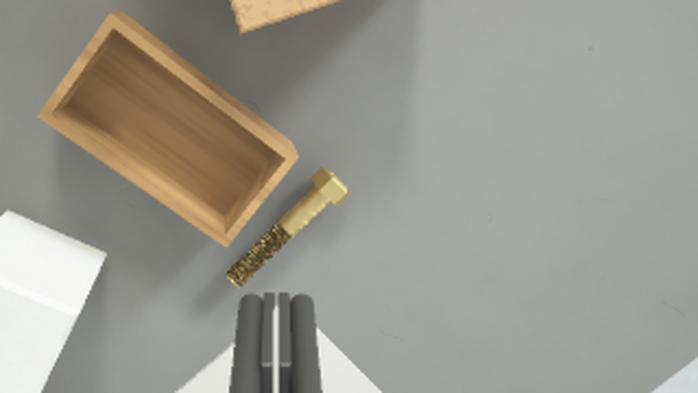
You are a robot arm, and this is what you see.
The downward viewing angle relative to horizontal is 71°.
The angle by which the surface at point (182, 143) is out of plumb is 90°.
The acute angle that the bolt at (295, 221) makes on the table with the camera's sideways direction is 43°.
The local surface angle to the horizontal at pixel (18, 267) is 90°.
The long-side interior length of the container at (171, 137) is 0.063 m.
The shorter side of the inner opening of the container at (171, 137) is 0.032 m.
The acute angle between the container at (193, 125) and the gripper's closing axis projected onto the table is 38°.
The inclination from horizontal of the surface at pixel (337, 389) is 0°.
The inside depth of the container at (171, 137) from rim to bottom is 0.020 m.
